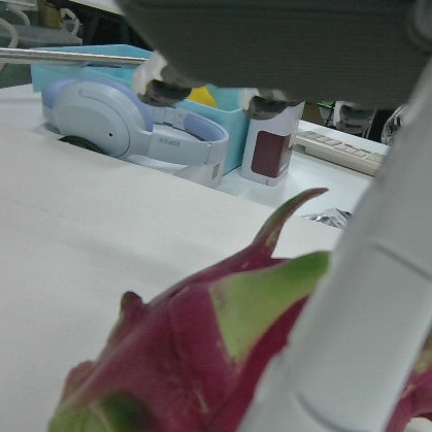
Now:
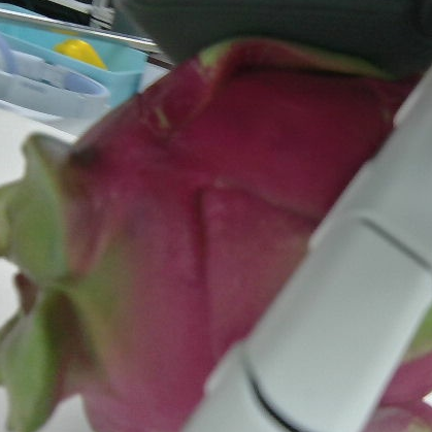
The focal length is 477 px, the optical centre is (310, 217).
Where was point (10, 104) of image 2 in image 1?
[149, 158]
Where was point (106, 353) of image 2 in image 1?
out of view
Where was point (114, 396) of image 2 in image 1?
out of view
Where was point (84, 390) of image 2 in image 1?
out of view
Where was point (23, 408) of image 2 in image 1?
out of view
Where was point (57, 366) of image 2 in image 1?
out of view
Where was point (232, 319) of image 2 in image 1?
out of view
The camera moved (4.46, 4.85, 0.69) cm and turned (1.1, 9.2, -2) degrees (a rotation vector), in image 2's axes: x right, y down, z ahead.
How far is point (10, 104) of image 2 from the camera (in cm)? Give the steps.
Match in image 1: (149, 158)
Lens distortion: small
Corrected for the turn = (149, 158) rotated by (-1.1, -9.2, 2) degrees = (61, 156)
Parallax in y = 156 - 104 = 52 px
Pixels from centre = 156 - 217 = -61 px
Depth = (focal length * move down - pixels from centre * move ahead) / parallax = (477 * 4.85 - (-61) * 0.69) / 52 = (2313.45 - (-42.09)) / 52 = 2355.54 / 52 = 45.3 cm
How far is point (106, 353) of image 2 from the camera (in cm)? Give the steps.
Match in image 1: out of view, so can't triangulate
Depth by eye: about 9.0 cm
